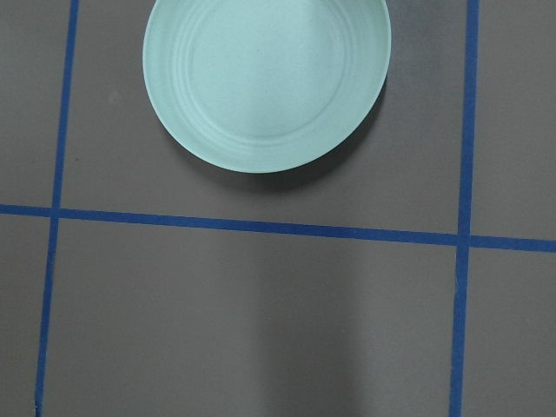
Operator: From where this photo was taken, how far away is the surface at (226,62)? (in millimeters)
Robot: 394
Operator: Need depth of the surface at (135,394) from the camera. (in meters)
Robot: 0.404
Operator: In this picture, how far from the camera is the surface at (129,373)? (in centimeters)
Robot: 40.7
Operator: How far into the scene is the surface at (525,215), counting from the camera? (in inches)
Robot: 13.6
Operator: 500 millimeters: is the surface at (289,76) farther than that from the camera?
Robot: nope
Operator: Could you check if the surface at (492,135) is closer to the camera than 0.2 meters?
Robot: nope
